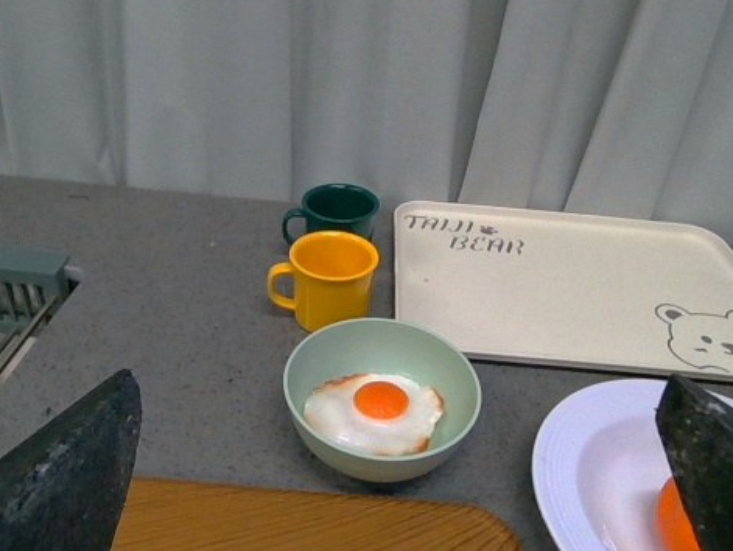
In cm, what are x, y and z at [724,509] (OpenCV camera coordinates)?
(4.9, 3.2, 8.6)

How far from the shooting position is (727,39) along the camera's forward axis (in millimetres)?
637

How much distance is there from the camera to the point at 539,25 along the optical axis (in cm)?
62.2

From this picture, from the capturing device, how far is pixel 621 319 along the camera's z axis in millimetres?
607

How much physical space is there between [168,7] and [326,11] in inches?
6.52

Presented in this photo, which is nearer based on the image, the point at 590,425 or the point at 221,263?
the point at 590,425

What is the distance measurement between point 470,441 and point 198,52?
491mm

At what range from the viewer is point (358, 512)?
38.9cm

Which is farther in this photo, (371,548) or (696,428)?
(371,548)

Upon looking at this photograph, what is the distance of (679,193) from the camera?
0.734 metres

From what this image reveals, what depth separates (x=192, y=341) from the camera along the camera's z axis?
1.737 feet

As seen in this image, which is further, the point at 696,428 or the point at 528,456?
the point at 528,456

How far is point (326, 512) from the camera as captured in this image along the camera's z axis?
0.387 m

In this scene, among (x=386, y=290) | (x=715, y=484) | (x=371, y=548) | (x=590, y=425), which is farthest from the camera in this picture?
(x=386, y=290)

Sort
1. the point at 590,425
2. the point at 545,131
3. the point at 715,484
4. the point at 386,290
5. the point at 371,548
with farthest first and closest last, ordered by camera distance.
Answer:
the point at 545,131
the point at 386,290
the point at 590,425
the point at 371,548
the point at 715,484

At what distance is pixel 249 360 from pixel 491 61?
0.405m

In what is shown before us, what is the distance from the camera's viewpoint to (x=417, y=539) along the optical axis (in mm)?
377

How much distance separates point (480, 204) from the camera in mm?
752

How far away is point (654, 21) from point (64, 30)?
60.8 centimetres

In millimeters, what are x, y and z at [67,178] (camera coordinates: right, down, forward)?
(-379, -123, 767)

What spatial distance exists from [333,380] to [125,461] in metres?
0.384

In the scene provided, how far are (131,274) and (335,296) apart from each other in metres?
0.226

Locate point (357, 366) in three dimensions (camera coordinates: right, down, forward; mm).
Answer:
(-8, 71, 483)
